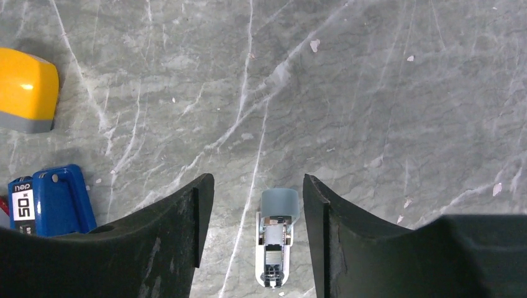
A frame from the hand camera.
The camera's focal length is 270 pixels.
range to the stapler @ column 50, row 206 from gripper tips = 145 mm
